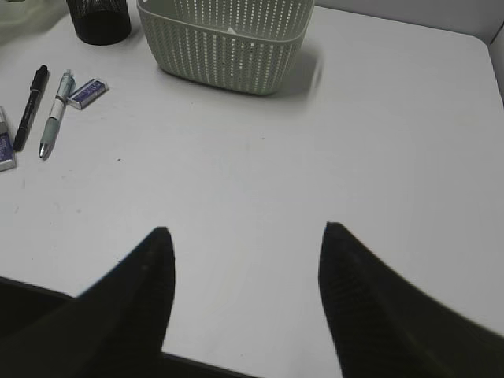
gripper-frame offset to the basket seen at <229, 35>? Roughly is fine. Reply in plain English.
=> I'd say 1 in left, 1 in up and 14 in forward.
What is the depth gap between the gripper fingertips and the eraser seen at <87, 94>, along the approach direction only? Roughly is fine. Reply in plain English.
=> Something like 15 in.
Is the eraser seen at <87, 94> located at the right of the gripper, in this picture?
=> no
